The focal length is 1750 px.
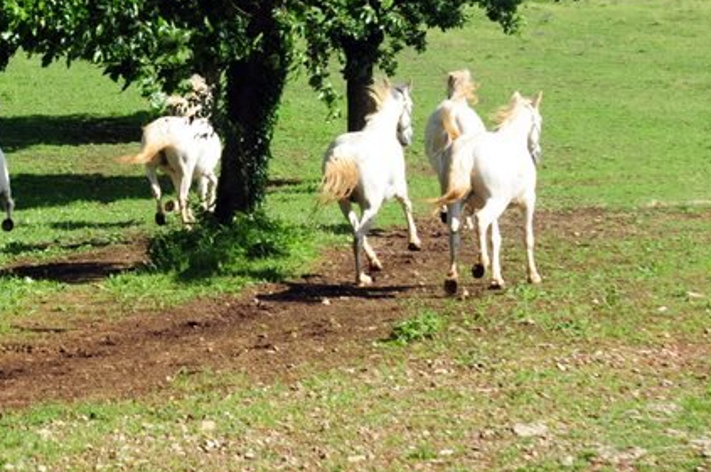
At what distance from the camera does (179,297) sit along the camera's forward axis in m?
21.1

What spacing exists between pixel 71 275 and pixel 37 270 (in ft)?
2.18

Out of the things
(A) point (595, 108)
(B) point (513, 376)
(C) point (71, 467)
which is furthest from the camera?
(A) point (595, 108)

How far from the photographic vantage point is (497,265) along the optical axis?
799 inches

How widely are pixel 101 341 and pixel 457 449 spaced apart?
652 centimetres

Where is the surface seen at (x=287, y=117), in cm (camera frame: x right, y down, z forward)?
(-181, -316, 4659)

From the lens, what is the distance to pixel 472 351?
16.8 m

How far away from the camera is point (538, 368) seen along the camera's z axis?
1599cm

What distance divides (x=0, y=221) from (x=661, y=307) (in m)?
13.9

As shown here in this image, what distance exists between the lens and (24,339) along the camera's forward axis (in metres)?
18.6

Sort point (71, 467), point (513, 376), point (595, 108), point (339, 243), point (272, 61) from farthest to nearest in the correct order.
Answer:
point (595, 108), point (339, 243), point (272, 61), point (513, 376), point (71, 467)

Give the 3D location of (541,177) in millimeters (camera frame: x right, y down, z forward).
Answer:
(3670, -1163, 35361)

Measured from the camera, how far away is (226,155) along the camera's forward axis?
26.1 metres

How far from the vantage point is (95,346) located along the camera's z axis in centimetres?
1816

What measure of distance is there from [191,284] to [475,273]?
3.78m

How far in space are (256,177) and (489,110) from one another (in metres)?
22.2

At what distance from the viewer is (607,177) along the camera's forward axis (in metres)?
35.3

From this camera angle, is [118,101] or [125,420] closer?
[125,420]

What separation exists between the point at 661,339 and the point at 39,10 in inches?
267

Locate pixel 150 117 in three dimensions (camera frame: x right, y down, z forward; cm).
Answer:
(-541, -315, 4611)

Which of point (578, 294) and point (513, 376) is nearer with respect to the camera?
point (513, 376)

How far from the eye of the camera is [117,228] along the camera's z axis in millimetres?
28865

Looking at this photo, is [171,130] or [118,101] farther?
[118,101]
